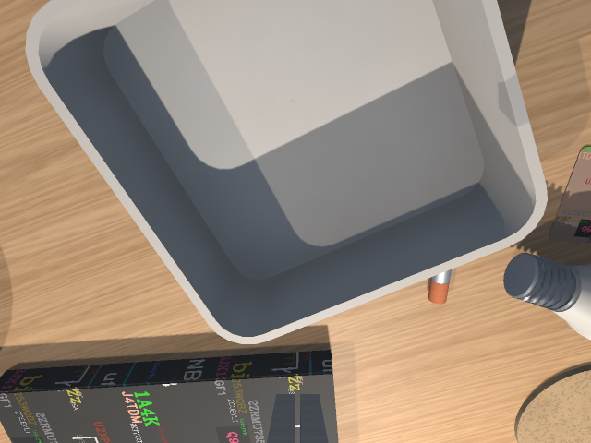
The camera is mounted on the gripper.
direct distance the bulb at 552,288–the bin at 297,142 - 150 mm
the bin at 297,142 distance to camera - 209 mm
depth reading for the bulb at 552,288 - 207 mm
foreground pick, the spot at pixel 476,11 vs the coaster at 558,410 - the spot at pixel 476,11
more distant: the spot at pixel 250,305 or the spot at pixel 408,320 - the spot at pixel 408,320
